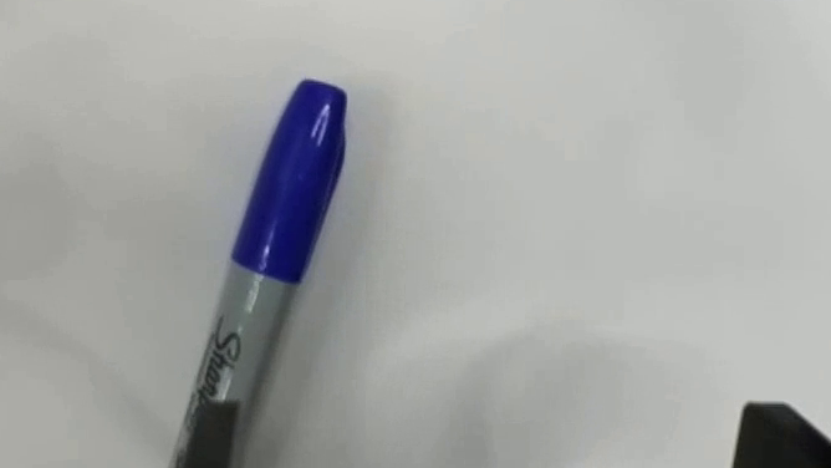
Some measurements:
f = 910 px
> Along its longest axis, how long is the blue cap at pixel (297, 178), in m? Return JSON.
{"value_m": 0.049}
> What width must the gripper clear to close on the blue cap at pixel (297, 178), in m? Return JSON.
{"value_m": 0.018}
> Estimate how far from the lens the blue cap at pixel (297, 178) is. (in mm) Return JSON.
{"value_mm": 220}
